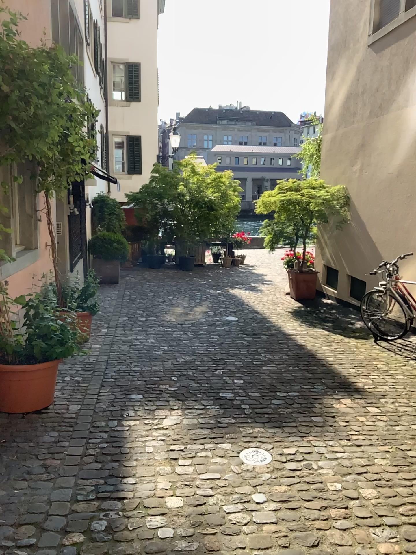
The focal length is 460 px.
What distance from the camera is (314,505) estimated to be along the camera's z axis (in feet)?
7.52

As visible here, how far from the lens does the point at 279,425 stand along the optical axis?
320 centimetres

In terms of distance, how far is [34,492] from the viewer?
7.63 feet

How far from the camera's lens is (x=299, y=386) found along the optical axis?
4.03m

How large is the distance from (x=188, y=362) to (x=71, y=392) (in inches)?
49.8

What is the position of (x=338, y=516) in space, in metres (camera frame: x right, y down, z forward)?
(0.62, 1.14, 2.21)

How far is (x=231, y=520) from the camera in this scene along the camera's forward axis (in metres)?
2.14

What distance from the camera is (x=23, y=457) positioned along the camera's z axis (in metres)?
2.67

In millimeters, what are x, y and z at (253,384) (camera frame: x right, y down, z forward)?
(388, 936, 4031)

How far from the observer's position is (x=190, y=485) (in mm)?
2406

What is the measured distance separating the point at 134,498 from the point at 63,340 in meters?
1.52

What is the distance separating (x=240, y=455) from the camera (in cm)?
274

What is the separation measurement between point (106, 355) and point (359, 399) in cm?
244

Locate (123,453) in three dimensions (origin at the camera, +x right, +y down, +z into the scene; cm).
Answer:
(-50, 104, 273)

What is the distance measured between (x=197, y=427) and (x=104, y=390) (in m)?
1.00

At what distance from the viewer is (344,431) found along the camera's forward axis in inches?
123
